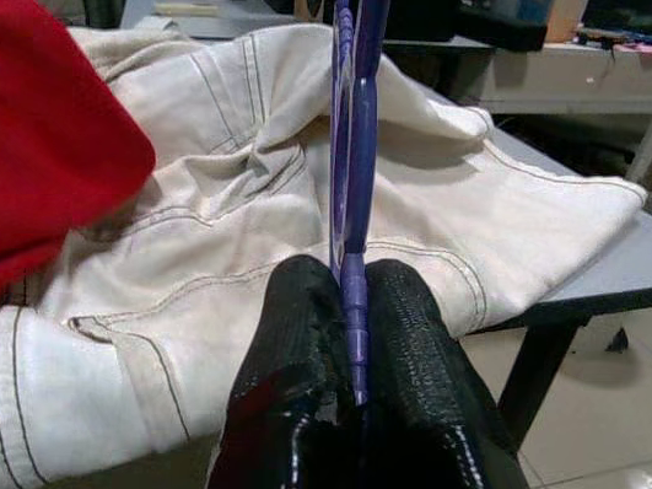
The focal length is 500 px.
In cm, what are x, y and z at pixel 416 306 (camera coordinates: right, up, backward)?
(1.3, -0.9, -7.4)

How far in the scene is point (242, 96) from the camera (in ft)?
1.003

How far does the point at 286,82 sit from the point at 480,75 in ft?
2.809

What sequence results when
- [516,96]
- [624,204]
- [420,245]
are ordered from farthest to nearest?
1. [516,96]
2. [624,204]
3. [420,245]

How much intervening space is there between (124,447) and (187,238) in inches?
4.38

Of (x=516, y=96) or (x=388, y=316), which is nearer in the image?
(x=388, y=316)

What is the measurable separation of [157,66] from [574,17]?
3.638 feet

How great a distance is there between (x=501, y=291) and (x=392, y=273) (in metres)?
0.162

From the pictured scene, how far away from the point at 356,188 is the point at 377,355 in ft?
0.085

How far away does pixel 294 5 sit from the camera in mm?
1130

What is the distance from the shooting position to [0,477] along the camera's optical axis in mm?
136

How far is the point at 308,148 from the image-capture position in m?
0.322

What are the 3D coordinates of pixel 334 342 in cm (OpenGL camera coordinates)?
(0.1, -1.4, -6.9)

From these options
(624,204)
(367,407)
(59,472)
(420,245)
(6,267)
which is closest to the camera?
(367,407)

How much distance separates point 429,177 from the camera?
358 mm

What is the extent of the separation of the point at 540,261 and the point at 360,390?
22.3 centimetres

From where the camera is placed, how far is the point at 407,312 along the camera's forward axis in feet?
0.239

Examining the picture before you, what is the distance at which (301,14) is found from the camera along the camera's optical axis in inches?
40.69

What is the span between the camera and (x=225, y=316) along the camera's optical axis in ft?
0.673

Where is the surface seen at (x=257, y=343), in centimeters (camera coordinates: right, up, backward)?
(-1.0, -1.4, -7.1)

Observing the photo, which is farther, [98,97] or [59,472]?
[98,97]

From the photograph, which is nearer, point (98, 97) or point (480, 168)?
point (98, 97)

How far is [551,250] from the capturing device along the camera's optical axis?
27.6 cm
